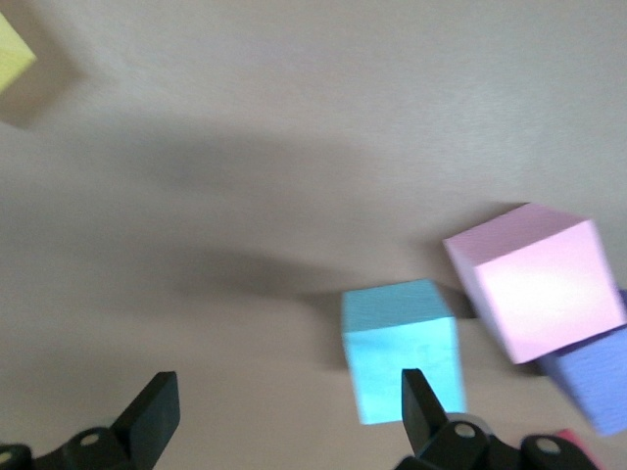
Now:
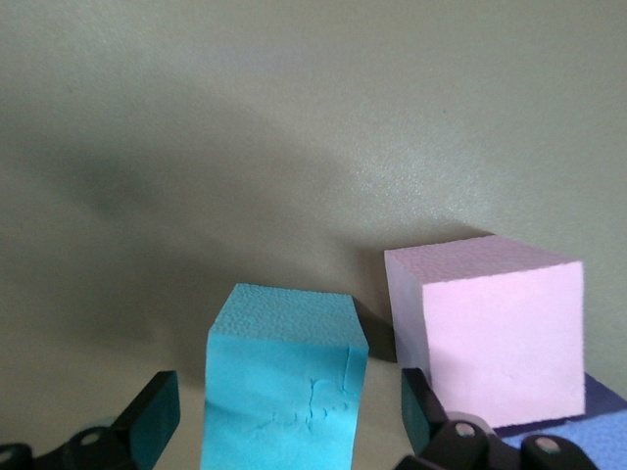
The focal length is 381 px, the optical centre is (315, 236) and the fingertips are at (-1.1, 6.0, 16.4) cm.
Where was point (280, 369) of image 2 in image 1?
[396, 345]
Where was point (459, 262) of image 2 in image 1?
[501, 239]
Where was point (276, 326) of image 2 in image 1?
[385, 317]
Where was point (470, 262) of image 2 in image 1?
[509, 238]
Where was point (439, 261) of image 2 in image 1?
[486, 242]
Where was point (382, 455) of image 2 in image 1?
[485, 387]
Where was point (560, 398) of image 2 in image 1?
[603, 316]
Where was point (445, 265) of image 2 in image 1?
[491, 245]
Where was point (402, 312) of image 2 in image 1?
[468, 283]
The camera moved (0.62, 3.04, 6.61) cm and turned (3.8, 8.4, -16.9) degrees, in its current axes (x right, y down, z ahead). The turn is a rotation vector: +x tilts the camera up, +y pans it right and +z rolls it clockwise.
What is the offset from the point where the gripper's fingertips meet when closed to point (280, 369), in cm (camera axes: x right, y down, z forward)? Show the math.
Match in image 1: (396, 345)
Lens distortion: small
With the camera's turn undone = (396, 345) rotated by (-3.8, -8.4, 16.9) degrees = (302, 382)
Parallax in x = 302 - 280 = 22 px
Pixels from centre = 302 - 315 = -13 px
Depth = (focal length · move right - pixels from centre · move ahead) / parallax = (381 · 0.62 - (-13) · 6.61) / 22 = (236.22 - (-85.93)) / 22 = 322.15 / 22 = 14.6 cm
Right of the camera = (x - centre x) · depth / focal length = (280 - 315) · 14.6 / 381 = -1.3 cm
Down from the camera = (y - centre y) · depth / focal length = (369 - 236) · 14.6 / 381 = 5.1 cm
Offset = (right, down, depth) - fingertips = (-1.3, 5.1, 14.6) - (-1.1, 6.0, 16.4) = (-0.2, -0.9, -1.8) cm
Between the fingers? maybe
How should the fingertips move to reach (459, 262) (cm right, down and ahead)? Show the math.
Match in image 1: (501, 239)
Lens distortion: small
With the camera's turn undone = (501, 239) rotated by (-3.8, -8.4, 16.9) degrees = (426, 307)
Parallax in y = 307 - 262 = 45 px
Pixels from centre = 307 - 236 = 71 px
Depth = (focal length · move down - pixels from centre · move ahead) / parallax = (381 · 3.04 - 71 · 6.61) / 45 = (1158.24 - 469.31) / 45 = 688.93 / 45 = 15.3 cm
Right of the camera = (x - centre x) · depth / focal length = (459 - 315) · 15.3 / 381 = 5.8 cm
Down from the camera = (y - centre y) · depth / focal length = (262 - 236) · 15.3 / 381 = 1.0 cm
Offset = (right, down, depth) - fingertips = (5.8, 1.0, 15.3) - (-1.1, 6.0, 16.4) = (6.9, -5.0, -1.1) cm
Between the fingers? no
